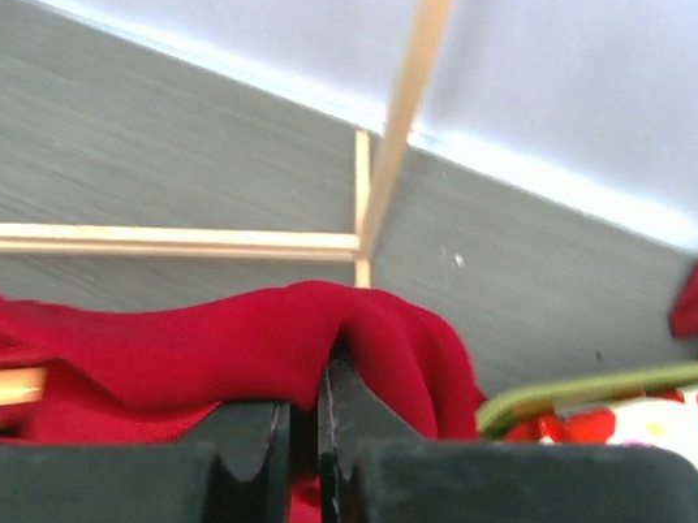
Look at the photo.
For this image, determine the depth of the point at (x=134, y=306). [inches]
20.8
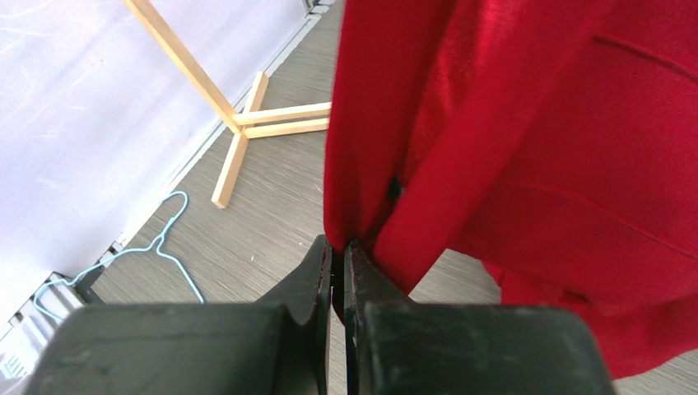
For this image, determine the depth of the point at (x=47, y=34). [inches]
18.1
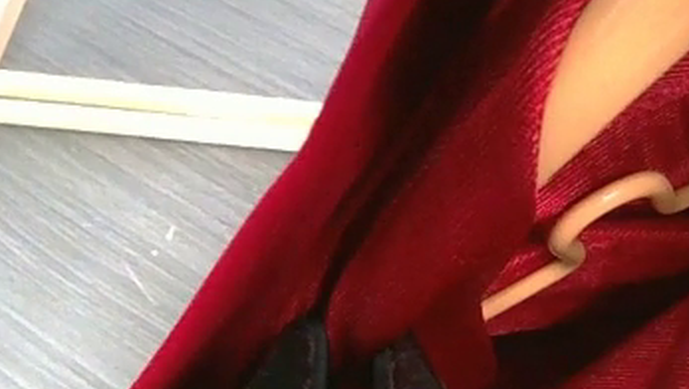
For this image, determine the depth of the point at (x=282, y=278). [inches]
4.8
